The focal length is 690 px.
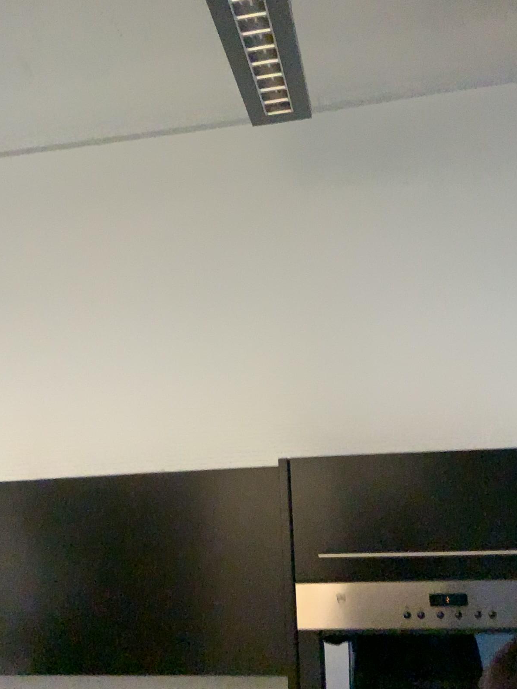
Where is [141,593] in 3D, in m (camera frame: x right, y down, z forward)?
(-0.27, 0.57, 1.59)

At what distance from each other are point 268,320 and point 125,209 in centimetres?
60

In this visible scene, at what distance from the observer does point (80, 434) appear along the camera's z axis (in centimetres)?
207

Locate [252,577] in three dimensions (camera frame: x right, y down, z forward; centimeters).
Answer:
(-1, 52, 155)

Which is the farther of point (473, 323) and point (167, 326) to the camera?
point (167, 326)

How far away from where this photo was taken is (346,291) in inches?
79.2

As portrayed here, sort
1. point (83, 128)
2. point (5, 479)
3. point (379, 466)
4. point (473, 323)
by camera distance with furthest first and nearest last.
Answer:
point (83, 128)
point (5, 479)
point (473, 323)
point (379, 466)

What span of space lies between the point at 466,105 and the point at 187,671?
1.71 metres

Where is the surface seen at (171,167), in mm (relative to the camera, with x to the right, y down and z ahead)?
(-276, -562, 2203)

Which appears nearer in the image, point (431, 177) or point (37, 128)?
point (431, 177)

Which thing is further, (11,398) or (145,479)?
(11,398)

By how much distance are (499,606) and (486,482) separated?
0.21 meters

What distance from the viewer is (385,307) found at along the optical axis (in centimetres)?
198

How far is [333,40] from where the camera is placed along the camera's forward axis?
7.11ft

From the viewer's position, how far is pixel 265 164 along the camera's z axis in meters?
2.14

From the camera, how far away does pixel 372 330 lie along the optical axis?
1.97 metres

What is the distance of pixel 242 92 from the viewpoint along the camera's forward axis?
62.4 inches

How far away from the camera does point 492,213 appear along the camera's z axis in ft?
6.48

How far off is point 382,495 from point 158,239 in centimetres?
119

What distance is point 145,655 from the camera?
1.57 meters

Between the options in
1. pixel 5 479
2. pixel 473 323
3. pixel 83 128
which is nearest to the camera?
pixel 473 323

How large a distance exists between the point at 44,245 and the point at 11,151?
1.20 feet

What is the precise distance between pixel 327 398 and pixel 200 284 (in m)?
0.52
